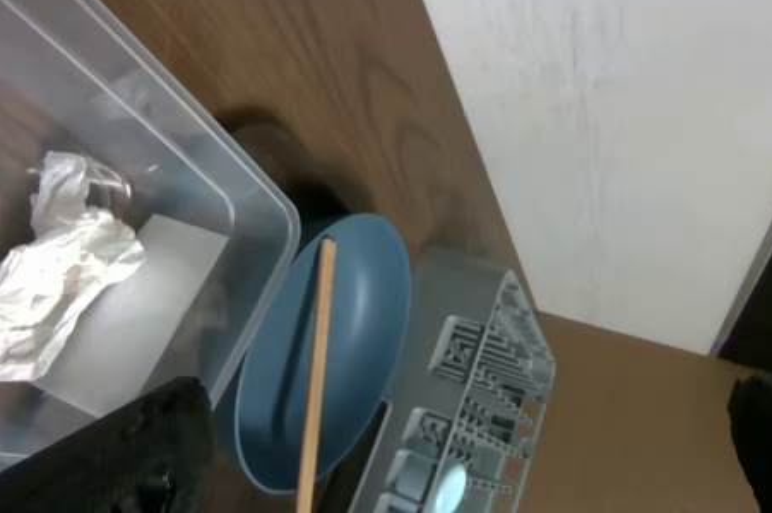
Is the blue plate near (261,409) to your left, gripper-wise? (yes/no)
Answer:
Yes.
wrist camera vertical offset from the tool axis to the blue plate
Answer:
24.2 cm down relative to the gripper axis.
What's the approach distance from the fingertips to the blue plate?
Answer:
Approx. 22.9 cm.
